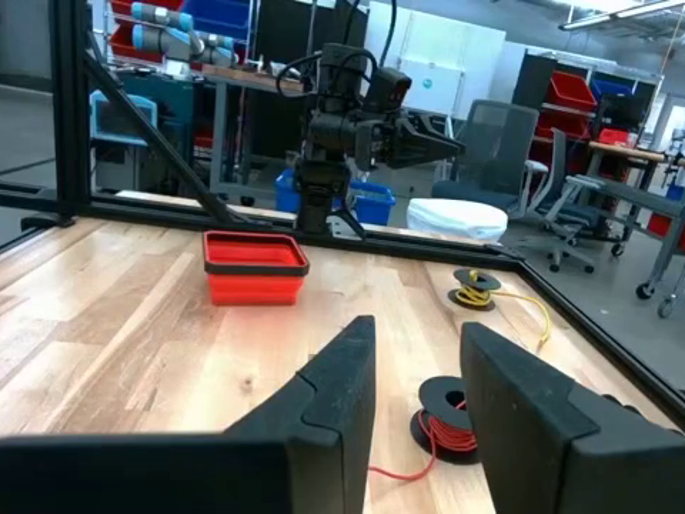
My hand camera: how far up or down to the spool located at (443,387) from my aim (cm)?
down: 17.5 centimeters
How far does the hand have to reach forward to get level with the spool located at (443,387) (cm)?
22.2 centimeters
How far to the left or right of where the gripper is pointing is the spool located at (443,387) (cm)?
right: 4.2 centimeters
